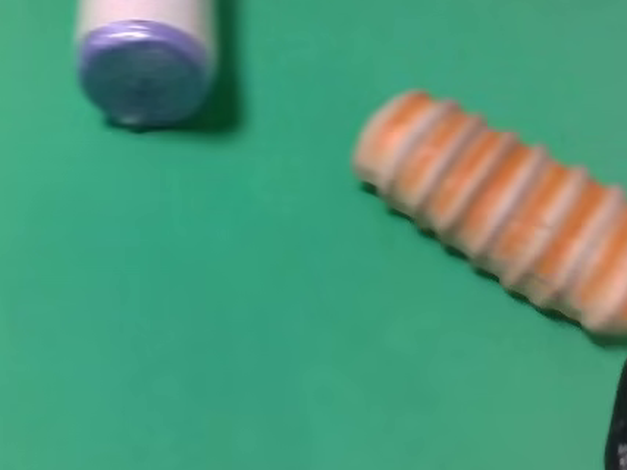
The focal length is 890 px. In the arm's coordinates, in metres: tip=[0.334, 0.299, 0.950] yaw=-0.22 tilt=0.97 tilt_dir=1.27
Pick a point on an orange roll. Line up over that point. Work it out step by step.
Orange roll: at (560, 235)
Spot straight below the gripper: below the image
Offset right in the image ~ 0.161 m
Offset up in the image ~ 0.145 m
Image right, in the arm's axes = (cos(yaw), sin(yaw)) = (cos(-0.22), sin(-0.22)) = (0.976, -0.218)
Image up, in the arm's axes = (-sin(yaw), cos(yaw)) = (0.218, 0.976)
Move = offset right * image right + offset up * image up = 0.161 * (0.976, -0.218) + 0.145 * (0.218, 0.976) = (0.189, 0.106) m
Goal = tip + move = (0.334, 0.299) + (0.189, 0.106) = (0.523, 0.405) m
Length of the move = sqrt(0.189**2 + 0.106**2) = 0.217 m
Already lined up (within 0.02 m)? 0.217 >= 0.02, so no
